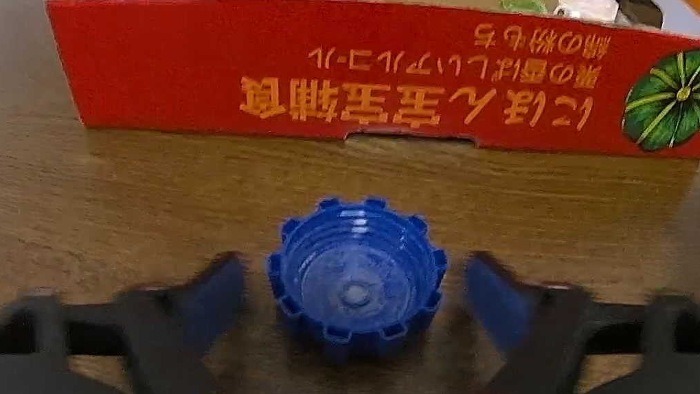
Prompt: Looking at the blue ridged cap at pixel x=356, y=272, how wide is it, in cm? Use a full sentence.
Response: A grasp on the blue ridged cap at pixel x=356, y=272 requires a jaw opening of about 4.9 centimetres.

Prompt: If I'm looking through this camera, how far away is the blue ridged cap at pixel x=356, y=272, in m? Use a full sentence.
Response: The blue ridged cap at pixel x=356, y=272 lies at roughly 0.151 metres from the camera.

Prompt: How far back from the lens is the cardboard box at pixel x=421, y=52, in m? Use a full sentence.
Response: Seen from the camera, the cardboard box at pixel x=421, y=52 lies at a depth of 0.194 metres.

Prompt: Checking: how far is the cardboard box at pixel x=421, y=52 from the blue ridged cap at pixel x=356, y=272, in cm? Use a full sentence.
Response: The blue ridged cap at pixel x=356, y=272 lies at a distance from the cardboard box at pixel x=421, y=52 of about 8.8 centimetres.

